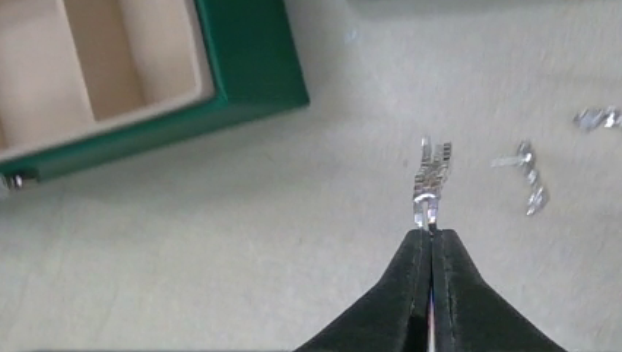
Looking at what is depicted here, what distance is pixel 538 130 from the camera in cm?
22.2

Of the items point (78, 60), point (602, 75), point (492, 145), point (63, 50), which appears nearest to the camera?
point (602, 75)

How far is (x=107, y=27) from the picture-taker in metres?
0.279

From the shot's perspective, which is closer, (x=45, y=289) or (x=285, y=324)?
(x=285, y=324)

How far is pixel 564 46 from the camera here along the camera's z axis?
21.5 cm

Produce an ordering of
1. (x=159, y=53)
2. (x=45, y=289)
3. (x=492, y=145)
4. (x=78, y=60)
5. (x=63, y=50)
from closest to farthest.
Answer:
1. (x=492, y=145)
2. (x=78, y=60)
3. (x=159, y=53)
4. (x=63, y=50)
5. (x=45, y=289)

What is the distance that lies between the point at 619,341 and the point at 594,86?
0.307ft

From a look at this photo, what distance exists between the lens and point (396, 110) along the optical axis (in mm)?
245

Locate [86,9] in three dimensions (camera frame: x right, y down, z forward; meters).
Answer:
(-0.086, -0.066, 0.272)

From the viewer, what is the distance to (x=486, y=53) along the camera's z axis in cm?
22.7

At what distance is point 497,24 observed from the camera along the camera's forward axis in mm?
225

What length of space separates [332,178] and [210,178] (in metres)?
0.056

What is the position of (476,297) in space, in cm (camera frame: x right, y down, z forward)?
(2.6, 1.9, 9.8)

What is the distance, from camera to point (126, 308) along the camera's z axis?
312 mm

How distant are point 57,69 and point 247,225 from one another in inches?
4.43

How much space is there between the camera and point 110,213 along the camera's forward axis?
1.018 feet

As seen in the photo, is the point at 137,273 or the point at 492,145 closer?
the point at 492,145

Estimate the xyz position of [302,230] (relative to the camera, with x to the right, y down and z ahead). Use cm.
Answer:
(-0.2, 2.2, 26.8)

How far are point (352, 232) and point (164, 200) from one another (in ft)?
0.294

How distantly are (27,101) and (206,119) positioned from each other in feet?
0.426

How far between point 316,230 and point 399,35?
85mm

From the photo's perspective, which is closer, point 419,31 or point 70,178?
point 419,31

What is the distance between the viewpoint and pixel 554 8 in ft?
0.705
